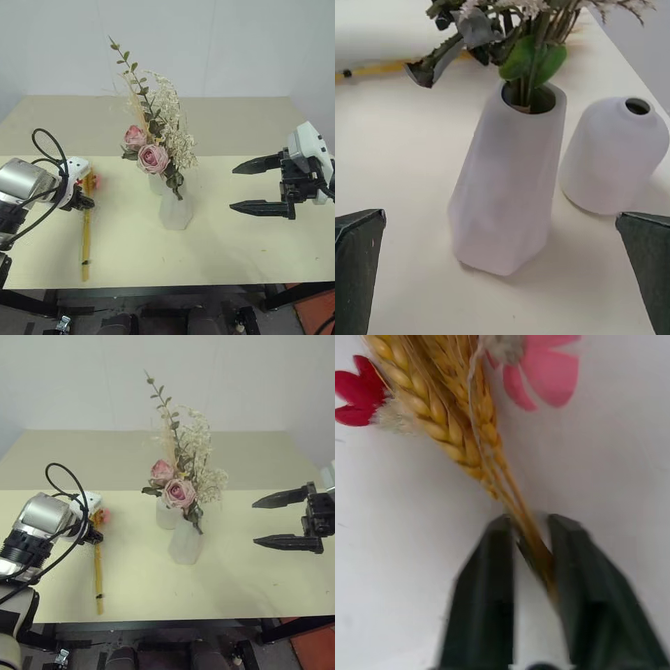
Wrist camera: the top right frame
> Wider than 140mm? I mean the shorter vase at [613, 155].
no
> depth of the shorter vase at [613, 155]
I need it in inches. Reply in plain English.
The shorter vase at [613, 155] is at a depth of 11.3in.
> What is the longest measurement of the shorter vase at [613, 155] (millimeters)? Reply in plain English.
The length of the shorter vase at [613, 155] is about 101mm.
